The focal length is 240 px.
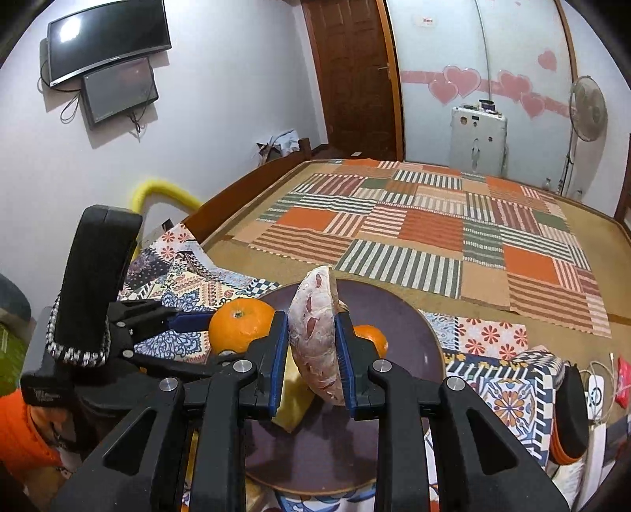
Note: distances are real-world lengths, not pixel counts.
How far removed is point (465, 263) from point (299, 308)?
1.768 ft

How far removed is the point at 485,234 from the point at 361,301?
57.2 centimetres

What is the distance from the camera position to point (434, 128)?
1.46 metres

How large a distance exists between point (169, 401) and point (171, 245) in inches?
27.06

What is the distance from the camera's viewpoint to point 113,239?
0.07 meters

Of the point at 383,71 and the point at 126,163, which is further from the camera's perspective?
the point at 383,71

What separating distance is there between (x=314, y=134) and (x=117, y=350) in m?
2.80

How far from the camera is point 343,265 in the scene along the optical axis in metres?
0.57

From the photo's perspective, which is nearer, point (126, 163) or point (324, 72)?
point (126, 163)

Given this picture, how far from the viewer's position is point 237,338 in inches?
6.50

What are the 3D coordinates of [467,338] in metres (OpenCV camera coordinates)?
(0.288, 0.140, 0.358)

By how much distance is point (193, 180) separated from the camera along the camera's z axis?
1321 millimetres

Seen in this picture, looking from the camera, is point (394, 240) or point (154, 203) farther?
point (154, 203)

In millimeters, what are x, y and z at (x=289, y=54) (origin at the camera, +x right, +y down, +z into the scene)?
(-186, -2042, 1746)

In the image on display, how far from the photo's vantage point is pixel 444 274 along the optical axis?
0.49m

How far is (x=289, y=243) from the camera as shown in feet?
2.24

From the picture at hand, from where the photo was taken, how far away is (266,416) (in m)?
0.06

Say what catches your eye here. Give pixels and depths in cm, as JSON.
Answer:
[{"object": "plate", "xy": [394, 315], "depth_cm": 20.2}]
